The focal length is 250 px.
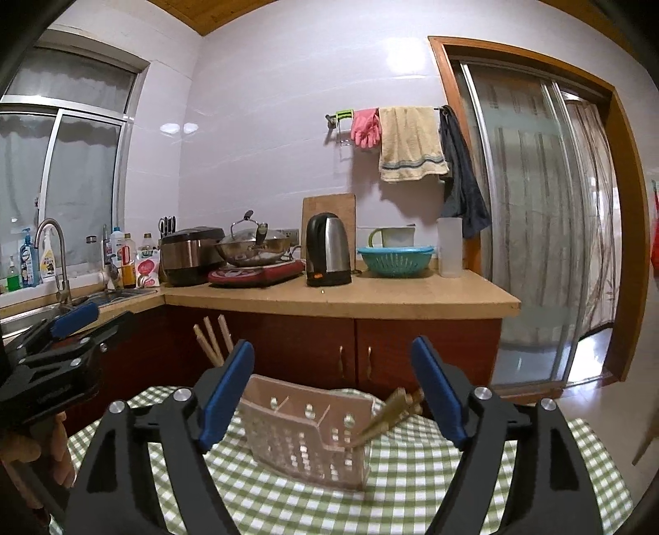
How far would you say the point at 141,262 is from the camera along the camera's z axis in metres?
0.96

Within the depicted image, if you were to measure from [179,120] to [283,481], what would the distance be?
205.1 cm

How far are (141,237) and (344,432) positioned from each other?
4.315ft

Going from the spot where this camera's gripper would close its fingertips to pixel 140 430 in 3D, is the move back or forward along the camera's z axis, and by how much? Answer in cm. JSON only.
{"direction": "back", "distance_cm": 7.0}

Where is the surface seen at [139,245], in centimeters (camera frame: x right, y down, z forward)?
(-97.7, -16.6, 101.0)

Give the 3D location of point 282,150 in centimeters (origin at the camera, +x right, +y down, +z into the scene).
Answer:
(-25.5, -66.3, 118.0)

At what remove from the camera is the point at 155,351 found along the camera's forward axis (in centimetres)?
74.7

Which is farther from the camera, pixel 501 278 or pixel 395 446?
pixel 501 278

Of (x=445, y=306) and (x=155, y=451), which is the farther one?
(x=445, y=306)

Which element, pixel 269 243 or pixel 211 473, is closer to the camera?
pixel 211 473

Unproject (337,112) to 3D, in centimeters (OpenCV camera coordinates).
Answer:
(3.0, -76.2, 99.2)

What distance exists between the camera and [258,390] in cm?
34.1

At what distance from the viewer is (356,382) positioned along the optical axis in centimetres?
63.6

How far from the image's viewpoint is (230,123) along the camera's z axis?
49.21 inches

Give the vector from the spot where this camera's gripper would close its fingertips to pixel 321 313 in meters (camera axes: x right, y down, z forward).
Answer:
(-0.025, 0.052, 0.484)

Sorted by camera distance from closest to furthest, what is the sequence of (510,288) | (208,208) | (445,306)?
(445,306) < (510,288) < (208,208)

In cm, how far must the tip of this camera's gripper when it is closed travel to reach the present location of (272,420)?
20.4

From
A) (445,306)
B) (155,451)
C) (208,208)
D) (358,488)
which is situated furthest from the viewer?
(208,208)

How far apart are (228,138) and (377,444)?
160.2cm

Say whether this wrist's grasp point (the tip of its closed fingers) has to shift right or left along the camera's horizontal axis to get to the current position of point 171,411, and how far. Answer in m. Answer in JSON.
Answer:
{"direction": "left", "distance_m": 0.058}

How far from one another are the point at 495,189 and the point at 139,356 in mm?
1664

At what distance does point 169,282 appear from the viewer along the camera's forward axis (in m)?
0.92

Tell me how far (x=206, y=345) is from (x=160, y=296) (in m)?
0.69

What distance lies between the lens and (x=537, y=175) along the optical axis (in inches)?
40.26

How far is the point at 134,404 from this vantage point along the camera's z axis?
1.335 feet

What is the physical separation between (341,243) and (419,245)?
45.0 cm

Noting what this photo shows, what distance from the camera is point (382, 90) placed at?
988 millimetres
